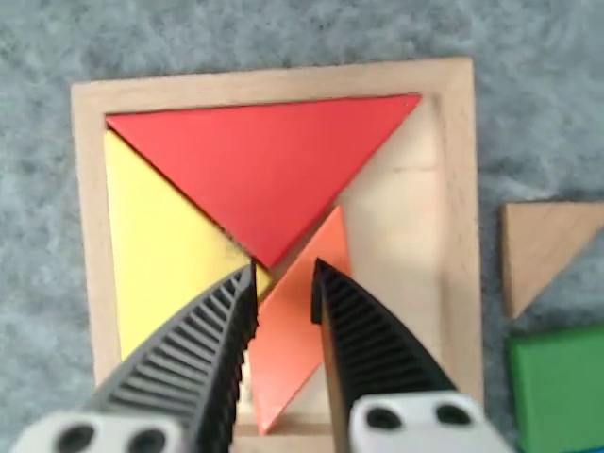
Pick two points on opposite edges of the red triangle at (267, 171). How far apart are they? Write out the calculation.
Physical span ≈ 4.8 cm
Edges: (263, 106), (274, 263)
Span in pixels = sqrt((274 - 263)^2 + (263 - 106)^2) = 157 px
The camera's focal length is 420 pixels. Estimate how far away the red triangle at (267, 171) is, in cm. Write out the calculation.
Depth = focal length * physical span / span in pixels = 420 * 4.8 / 157 = 12.8 cm
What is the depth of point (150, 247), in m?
0.133
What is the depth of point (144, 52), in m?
0.140
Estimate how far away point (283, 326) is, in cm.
13.1
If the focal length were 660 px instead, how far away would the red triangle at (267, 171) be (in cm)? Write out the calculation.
Depth = focal length * physical span / span in pixels = 660 * 4.8 / 157 = 20.2 cm
